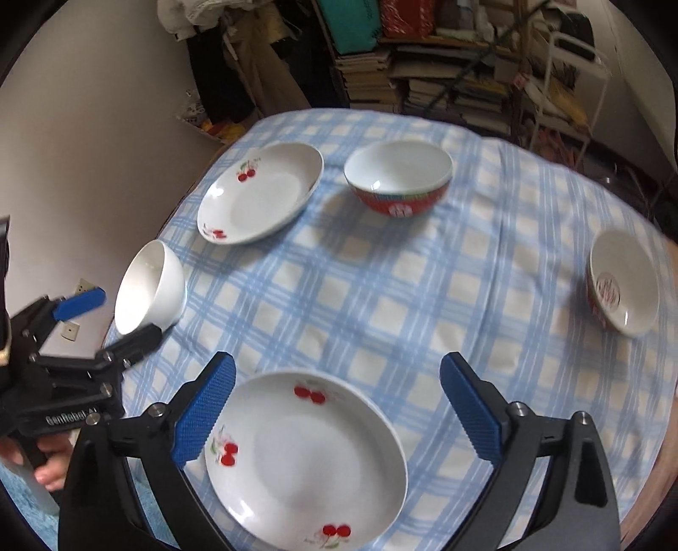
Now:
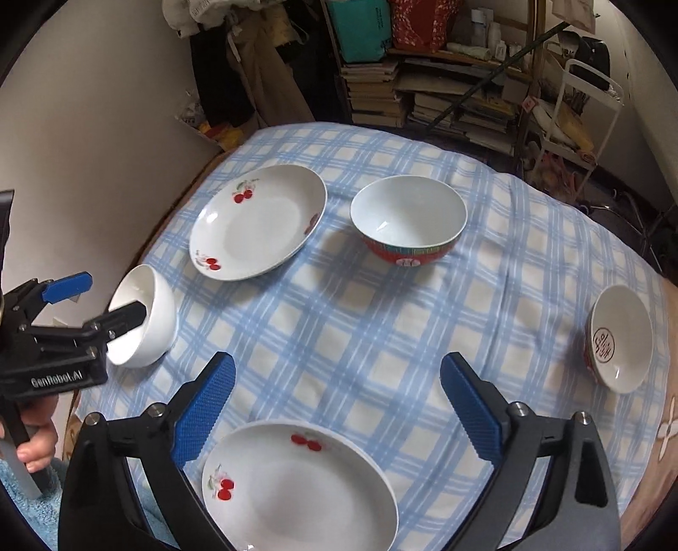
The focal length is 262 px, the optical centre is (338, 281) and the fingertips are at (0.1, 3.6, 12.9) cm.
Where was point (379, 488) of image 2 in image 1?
[386, 444]
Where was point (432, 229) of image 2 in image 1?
[421, 181]
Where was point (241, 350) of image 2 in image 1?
[246, 310]
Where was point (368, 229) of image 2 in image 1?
[360, 184]
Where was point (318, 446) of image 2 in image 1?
[321, 397]
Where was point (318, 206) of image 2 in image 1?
[316, 174]
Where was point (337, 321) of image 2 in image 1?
[336, 272]
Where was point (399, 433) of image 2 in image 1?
[404, 381]
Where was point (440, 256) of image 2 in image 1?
[431, 204]
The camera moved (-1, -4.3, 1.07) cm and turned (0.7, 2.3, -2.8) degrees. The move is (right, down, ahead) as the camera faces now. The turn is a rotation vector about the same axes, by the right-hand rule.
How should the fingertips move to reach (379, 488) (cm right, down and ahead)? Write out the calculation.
Match in image 1: (386, 444)
Lens distortion: too large to triangulate
Depth by eye ≈ 15.8 cm
Right of the camera ≈ 3.2 cm
Down from the camera ≈ 16.5 cm
Offset = (right, down, depth) − fingertips = (3.2, 16.5, 15.8) − (0.1, 3.6, 12.9) = (3.1, 12.9, 2.9) cm
Is that point where the fingertips would close? no
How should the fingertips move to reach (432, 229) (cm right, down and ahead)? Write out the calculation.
Match in image 1: (421, 181)
Lens distortion: too large to triangulate
Depth by eye ≈ 26.5 cm
Right of the camera ≈ 10.1 cm
Down from the camera ≈ -5.5 cm
Offset = (right, down, depth) − fingertips = (10.1, -5.5, 26.5) − (0.1, 3.6, 12.9) = (10.0, -9.1, 13.6) cm
Is that point where the fingertips would close? no
